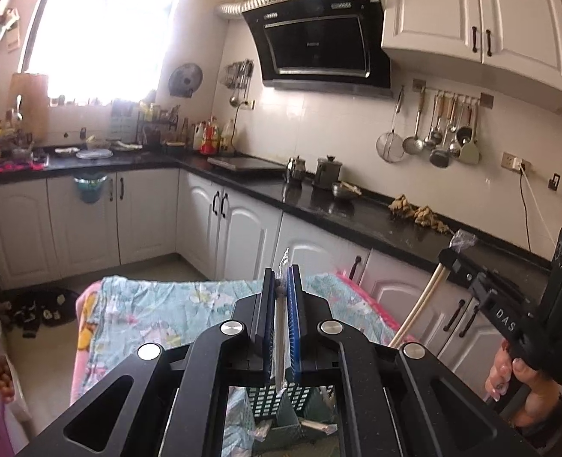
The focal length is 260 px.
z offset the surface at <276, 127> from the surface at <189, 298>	3.5 feet
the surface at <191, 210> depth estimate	5.0 feet
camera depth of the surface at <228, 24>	6.0 feet
